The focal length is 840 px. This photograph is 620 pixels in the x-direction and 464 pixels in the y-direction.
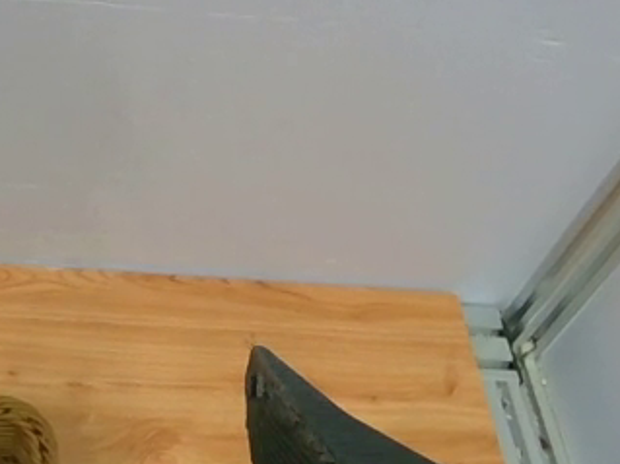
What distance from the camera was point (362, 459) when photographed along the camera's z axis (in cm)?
9.4

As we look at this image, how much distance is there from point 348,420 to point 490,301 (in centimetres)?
62.1

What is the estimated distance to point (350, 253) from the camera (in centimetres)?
64.7

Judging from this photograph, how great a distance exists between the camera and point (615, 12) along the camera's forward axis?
0.514 m

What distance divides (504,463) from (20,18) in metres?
0.432

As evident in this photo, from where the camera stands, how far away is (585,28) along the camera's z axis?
0.520m

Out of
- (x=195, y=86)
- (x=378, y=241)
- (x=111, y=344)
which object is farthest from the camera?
(x=378, y=241)

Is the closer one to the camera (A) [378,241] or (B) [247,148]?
(B) [247,148]

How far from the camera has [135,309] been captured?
607mm

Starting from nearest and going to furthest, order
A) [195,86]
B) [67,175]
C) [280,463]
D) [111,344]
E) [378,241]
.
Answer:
[280,463] < [195,86] < [67,175] < [111,344] < [378,241]

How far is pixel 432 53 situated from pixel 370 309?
0.724 ft

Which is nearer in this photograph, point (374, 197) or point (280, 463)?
point (280, 463)

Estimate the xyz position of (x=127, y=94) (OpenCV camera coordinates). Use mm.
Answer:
(-111, -85, 503)

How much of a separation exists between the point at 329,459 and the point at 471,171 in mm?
518

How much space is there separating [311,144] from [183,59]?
0.357ft

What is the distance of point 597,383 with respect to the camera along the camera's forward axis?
65.3 centimetres

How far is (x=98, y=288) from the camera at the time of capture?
61.2 cm

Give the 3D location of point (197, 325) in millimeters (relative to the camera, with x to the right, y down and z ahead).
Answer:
(-83, 69, 613)

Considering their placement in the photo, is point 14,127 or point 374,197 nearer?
point 14,127

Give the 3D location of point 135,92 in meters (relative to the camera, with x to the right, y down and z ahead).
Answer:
(-0.106, -0.086, 0.503)

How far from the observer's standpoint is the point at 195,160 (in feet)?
1.815

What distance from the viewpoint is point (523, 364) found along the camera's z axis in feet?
2.316

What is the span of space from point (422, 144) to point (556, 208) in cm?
12.6
